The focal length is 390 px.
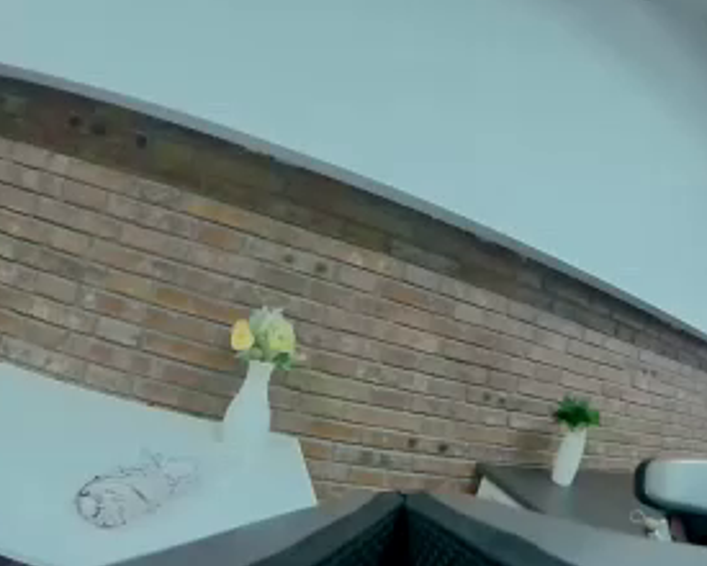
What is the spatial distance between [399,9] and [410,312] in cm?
81.9

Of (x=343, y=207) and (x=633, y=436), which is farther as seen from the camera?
(x=633, y=436)

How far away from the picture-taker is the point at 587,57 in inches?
42.38

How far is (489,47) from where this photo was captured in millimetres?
976

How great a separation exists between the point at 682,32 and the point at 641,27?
38.4 centimetres

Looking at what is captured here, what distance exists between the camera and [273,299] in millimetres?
965

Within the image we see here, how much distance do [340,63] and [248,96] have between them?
0.235m

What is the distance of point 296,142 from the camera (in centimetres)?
84.8

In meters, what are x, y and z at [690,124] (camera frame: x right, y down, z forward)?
(1.389, -0.695, 1.231)

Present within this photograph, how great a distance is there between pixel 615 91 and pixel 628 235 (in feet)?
1.693

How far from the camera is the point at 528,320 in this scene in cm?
115.7

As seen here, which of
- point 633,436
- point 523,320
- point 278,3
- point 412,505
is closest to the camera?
point 412,505

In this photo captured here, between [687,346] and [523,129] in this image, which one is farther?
[687,346]

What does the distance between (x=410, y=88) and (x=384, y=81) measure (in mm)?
68

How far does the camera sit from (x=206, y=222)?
0.928 metres

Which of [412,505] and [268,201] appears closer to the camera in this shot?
[412,505]

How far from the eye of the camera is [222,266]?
936 millimetres

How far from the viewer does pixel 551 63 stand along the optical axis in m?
1.034

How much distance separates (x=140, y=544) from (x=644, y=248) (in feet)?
5.029

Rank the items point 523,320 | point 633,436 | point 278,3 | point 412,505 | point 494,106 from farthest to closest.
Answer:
1. point 633,436
2. point 523,320
3. point 494,106
4. point 278,3
5. point 412,505

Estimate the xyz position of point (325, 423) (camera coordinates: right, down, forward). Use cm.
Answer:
(-7.9, 36.9, 98.8)

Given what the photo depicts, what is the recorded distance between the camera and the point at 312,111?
0.855m

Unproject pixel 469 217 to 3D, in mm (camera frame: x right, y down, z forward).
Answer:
(292, -170, 953)
